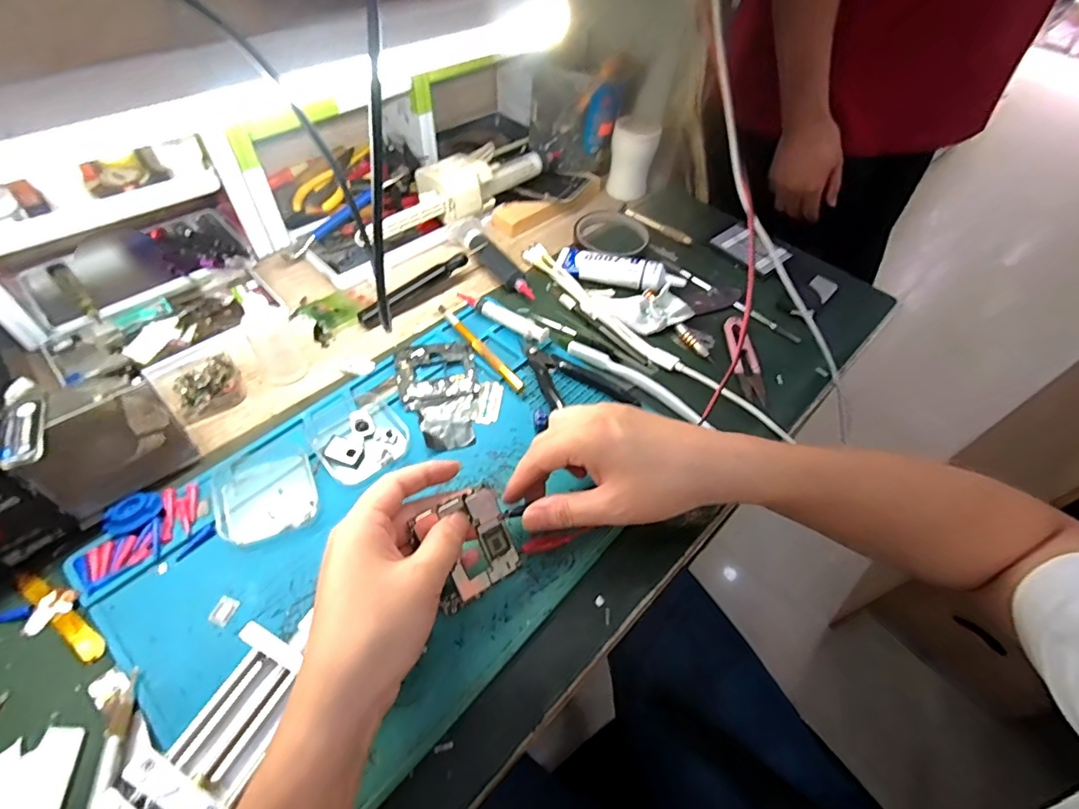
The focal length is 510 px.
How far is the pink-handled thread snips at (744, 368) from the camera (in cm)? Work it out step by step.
Opposite edges: (735, 316), (759, 407)
Real size across the line of sight ≈ 8.8 cm
Apparent size = √((759 − 735)² + (407 − 316)²) = 94 px
Depth = focal length × real size ÷ apparent size = 510 × 8.8 ÷ 94 = 47.7 cm
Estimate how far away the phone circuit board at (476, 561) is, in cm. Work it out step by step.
Opposite edges: (446, 497), (486, 590)
Real size across the line of sight ≈ 6.4 cm
Apparent size = √((486 − 446)² + (590 − 497)²) = 101 px
Depth = focal length × real size ÷ apparent size = 510 × 6.4 ÷ 101 = 32.3 cm
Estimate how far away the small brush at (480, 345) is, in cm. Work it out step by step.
Opposite edges: (439, 307), (523, 390)
Real size across the line of sight ≈ 10.6 cm
Apparent size = √((523 − 439)² + (390 − 307)²) = 118 px
Depth = focal length × real size ÷ apparent size = 510 × 10.6 ÷ 118 = 45.8 cm
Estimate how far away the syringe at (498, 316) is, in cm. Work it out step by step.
Opposite edges: (461, 294), (549, 340)
Real size across the line of sight ≈ 9.4 cm
Apparent size = √((549 − 461)² + (340 − 294)²) = 99 px
Depth = focal length × real size ÷ apparent size = 510 × 9.4 ÷ 99 = 48.4 cm
